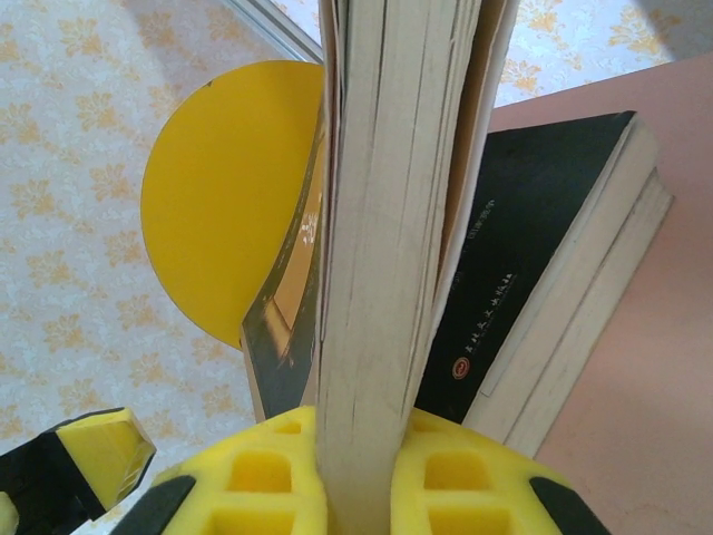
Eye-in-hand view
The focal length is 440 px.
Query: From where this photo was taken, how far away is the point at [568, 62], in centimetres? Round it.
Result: 44 cm.
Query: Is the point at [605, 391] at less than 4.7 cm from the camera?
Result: No.
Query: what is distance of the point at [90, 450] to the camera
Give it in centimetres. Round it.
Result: 25 cm.
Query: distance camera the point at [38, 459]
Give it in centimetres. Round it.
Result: 26 cm.
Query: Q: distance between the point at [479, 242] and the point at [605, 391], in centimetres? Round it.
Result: 5 cm.
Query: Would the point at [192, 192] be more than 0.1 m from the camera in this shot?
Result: Yes.
